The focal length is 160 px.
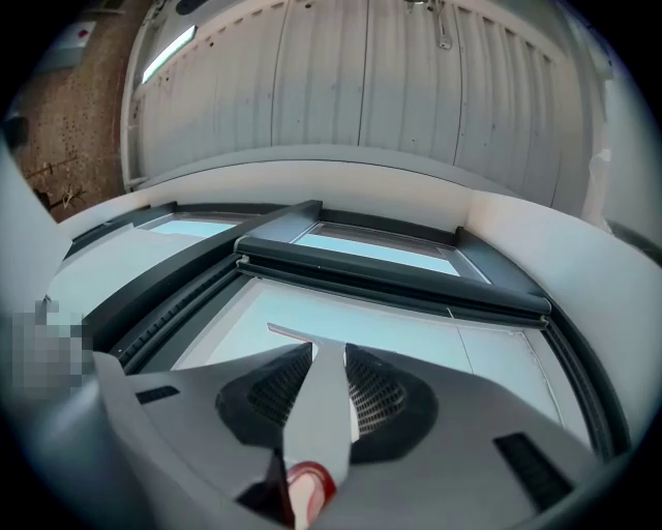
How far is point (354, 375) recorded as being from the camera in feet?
0.309

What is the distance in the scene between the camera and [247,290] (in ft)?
1.122

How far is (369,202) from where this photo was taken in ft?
2.857

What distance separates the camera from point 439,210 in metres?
0.779

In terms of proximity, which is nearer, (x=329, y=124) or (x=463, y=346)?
(x=463, y=346)

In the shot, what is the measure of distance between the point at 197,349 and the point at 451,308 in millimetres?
453

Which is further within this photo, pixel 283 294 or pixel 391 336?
pixel 283 294

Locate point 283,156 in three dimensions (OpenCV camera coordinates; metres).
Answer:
(-0.317, -0.790, 0.940)

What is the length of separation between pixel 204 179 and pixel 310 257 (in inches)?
60.43

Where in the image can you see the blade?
(289, 333)

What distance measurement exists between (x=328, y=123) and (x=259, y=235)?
44.14 inches

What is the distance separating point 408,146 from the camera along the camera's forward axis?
0.874m

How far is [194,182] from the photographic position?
1.097 m

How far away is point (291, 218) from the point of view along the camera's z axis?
1.942ft

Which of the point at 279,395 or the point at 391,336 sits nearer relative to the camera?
the point at 279,395

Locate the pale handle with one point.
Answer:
(318,400)

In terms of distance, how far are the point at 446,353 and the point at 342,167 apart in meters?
0.958

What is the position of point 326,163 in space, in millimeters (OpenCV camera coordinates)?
(-16, -627, 821)

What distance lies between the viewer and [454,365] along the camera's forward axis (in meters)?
0.214
